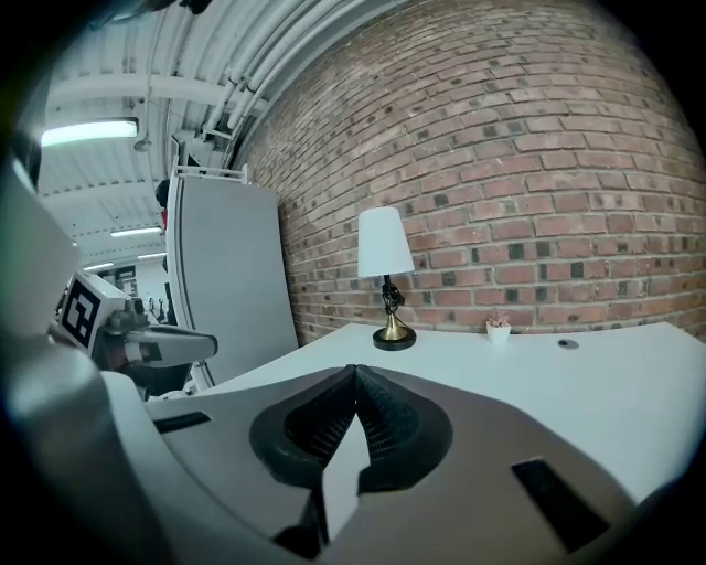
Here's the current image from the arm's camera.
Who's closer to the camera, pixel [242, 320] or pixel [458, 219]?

pixel [458, 219]

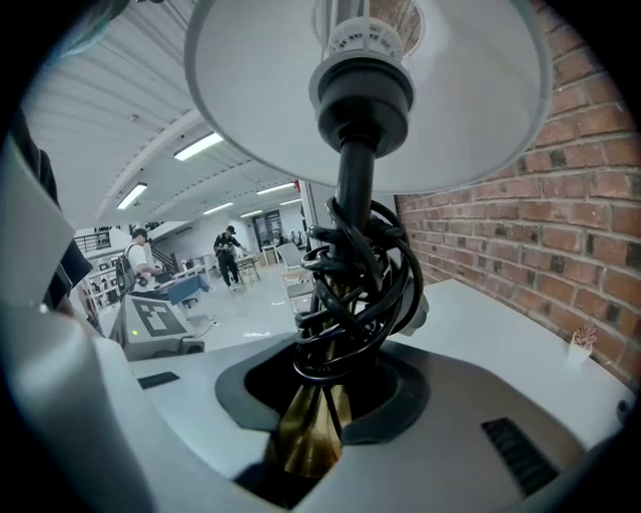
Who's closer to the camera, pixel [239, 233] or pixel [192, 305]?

pixel [192, 305]

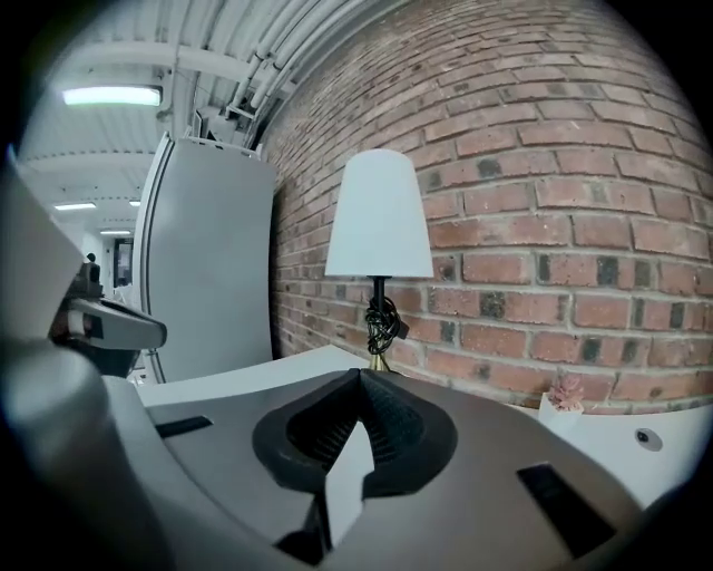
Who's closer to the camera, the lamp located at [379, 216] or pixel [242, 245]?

the lamp located at [379, 216]

